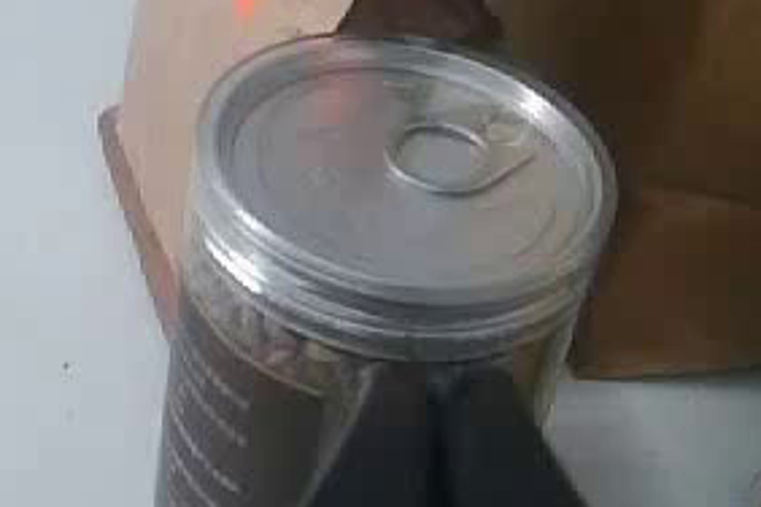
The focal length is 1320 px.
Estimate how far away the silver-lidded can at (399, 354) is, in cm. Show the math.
Real span ≈ 6.4 cm
Edges: (179, 330), (554, 372)
Span in pixels = √((554 - 179)² + (372 - 330)²) = 377 px
Depth = focal length × real span / span in pixels = 1320 × 6.4 / 377 = 22.4 cm
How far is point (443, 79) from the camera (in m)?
0.250
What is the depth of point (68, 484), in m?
0.298
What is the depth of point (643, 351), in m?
0.341
